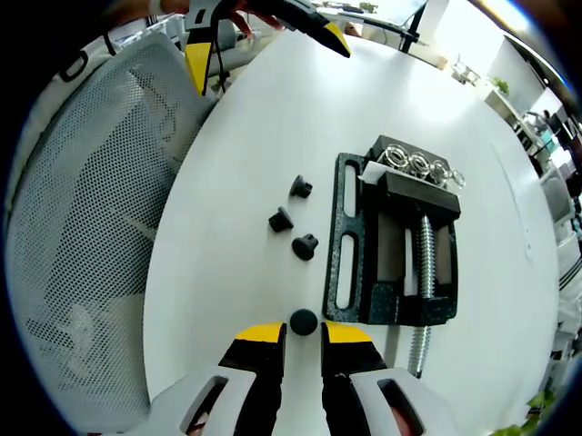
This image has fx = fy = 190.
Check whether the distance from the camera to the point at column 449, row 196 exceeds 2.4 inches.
Yes
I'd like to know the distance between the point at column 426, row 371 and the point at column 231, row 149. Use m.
About 0.30 meters
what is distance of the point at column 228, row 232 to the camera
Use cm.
About 15 centimeters
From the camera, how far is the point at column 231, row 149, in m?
About 0.18 meters
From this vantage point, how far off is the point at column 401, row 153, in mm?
About 127 millimeters
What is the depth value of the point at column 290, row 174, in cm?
About 17 centimeters
